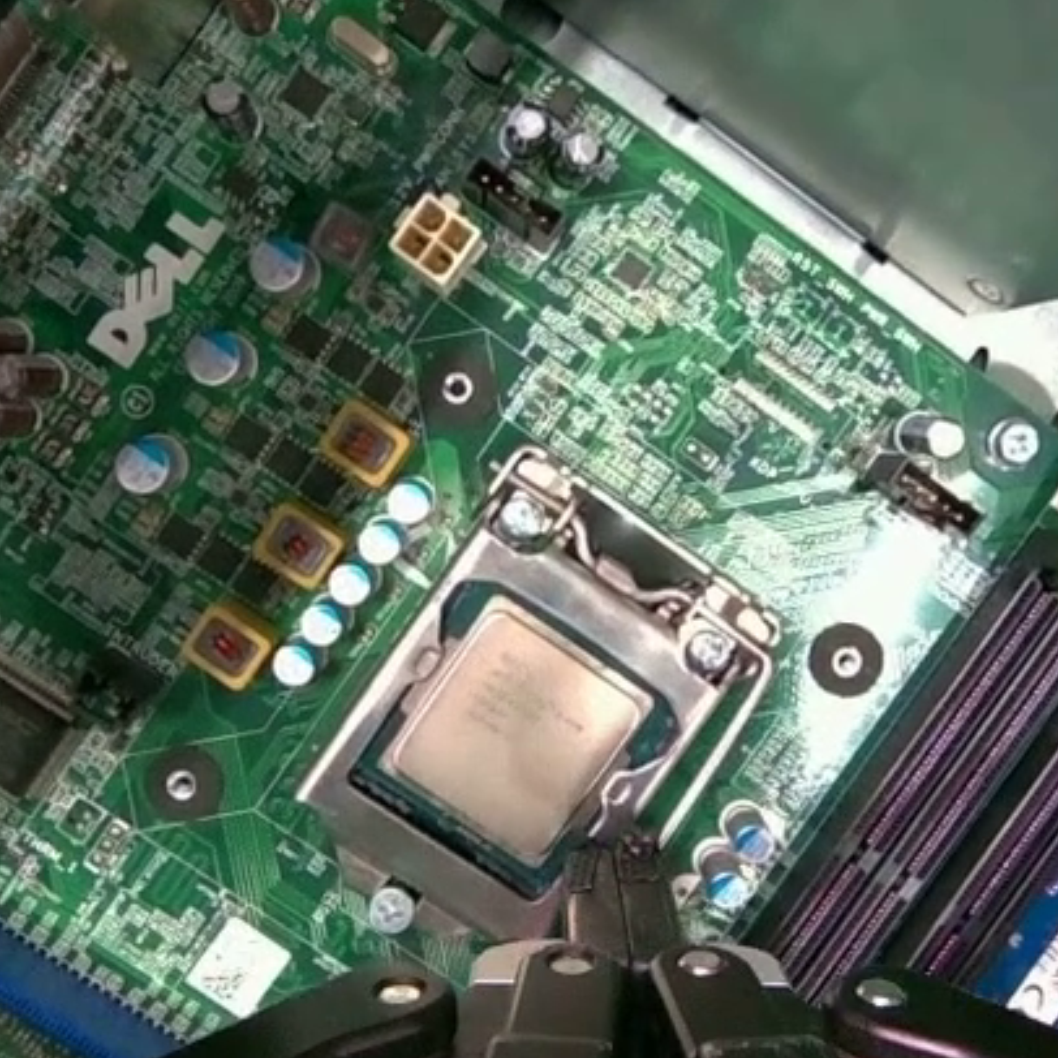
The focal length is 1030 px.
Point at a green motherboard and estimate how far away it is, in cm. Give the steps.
Pixel: (639, 332)
Edges: (39, 950), (635, 124)
Apparent size = sqrt((635 - 39)^2 + (950 - 124)^2) = 1019 px
Physical size: about 16.0 cm
Depth = focal length * physical size / apparent size = 1030 * 16.0 / 1019 = 16.2 cm
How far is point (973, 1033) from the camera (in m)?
0.095
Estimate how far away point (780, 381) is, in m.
0.163
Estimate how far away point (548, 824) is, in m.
0.159
